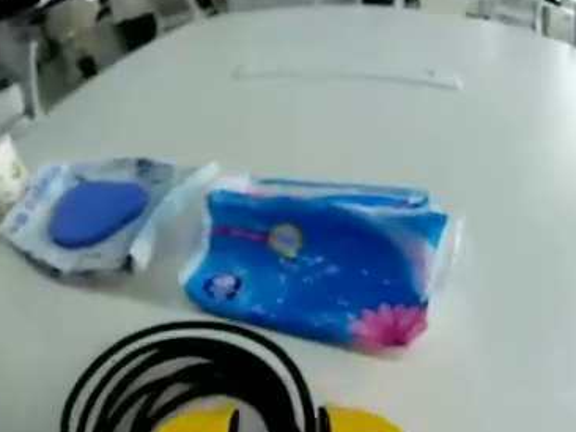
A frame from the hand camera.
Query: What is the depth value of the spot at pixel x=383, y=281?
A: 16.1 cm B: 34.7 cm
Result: A
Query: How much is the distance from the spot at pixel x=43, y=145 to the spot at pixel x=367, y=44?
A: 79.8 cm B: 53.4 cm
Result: B
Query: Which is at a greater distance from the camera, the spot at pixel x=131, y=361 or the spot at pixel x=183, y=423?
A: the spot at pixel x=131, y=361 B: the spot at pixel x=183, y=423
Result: A
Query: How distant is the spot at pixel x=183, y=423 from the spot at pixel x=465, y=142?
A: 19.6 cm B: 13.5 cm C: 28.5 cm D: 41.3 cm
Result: C
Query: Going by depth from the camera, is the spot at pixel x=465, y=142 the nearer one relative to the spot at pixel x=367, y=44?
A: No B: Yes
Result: B
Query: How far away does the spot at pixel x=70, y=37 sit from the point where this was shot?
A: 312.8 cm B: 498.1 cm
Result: A
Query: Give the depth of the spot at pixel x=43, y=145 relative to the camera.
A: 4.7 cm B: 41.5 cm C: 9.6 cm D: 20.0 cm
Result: B
